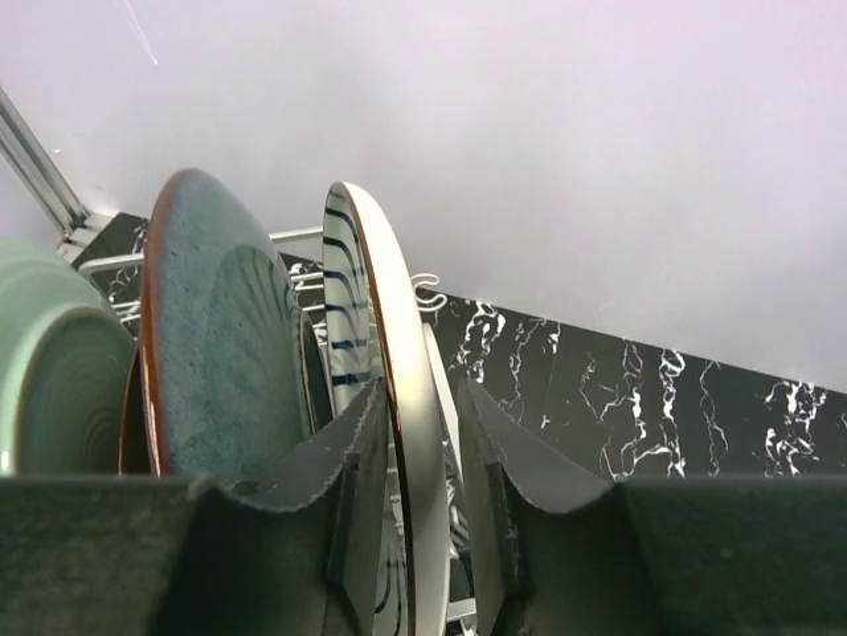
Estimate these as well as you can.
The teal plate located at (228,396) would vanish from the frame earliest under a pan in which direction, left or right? Right
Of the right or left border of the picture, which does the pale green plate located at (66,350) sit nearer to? Left
